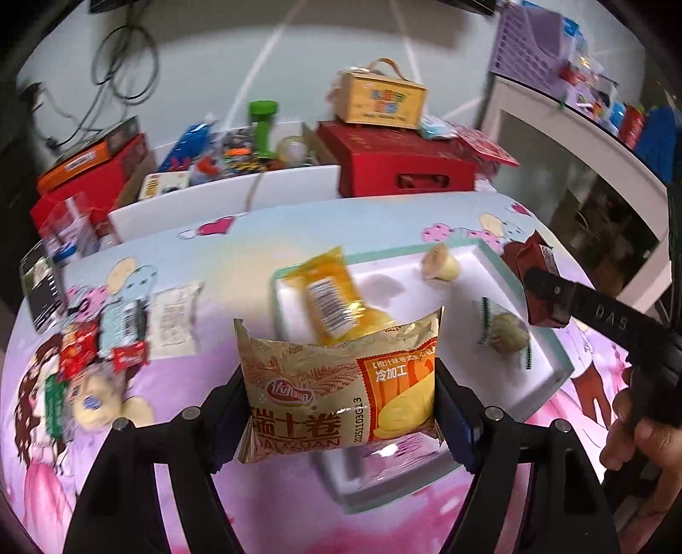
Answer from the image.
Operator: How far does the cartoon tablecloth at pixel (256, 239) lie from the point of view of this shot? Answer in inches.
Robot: 13.1in
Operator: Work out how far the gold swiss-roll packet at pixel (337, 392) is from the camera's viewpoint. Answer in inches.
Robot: 3.4in
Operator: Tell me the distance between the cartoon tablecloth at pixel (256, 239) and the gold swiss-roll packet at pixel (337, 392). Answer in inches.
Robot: 11.4in
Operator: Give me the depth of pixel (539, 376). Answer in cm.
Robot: 23.6cm
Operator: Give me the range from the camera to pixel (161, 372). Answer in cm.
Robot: 20.7cm
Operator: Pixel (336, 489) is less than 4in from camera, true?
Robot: no
